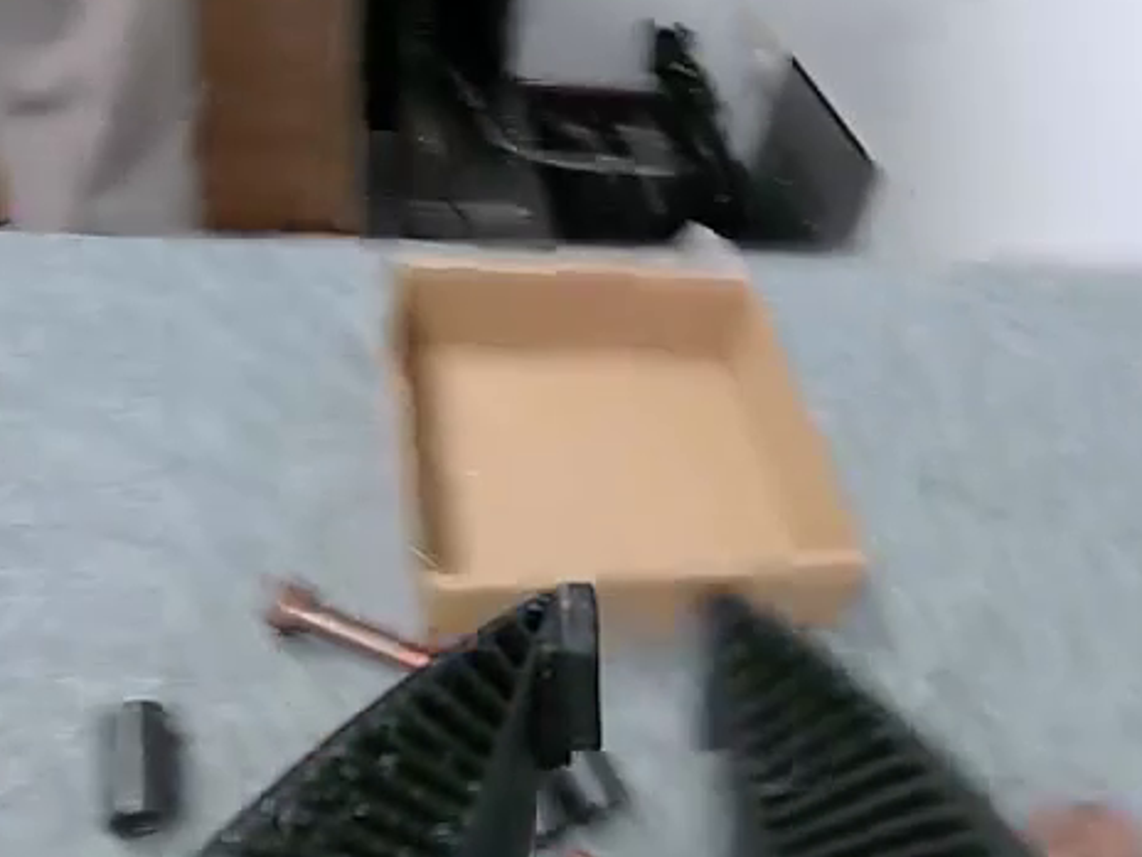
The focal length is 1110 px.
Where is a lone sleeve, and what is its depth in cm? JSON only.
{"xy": [136, 764], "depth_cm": 32.9}
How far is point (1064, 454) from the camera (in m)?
0.491
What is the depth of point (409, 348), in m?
0.462
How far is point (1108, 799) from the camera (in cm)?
37.7
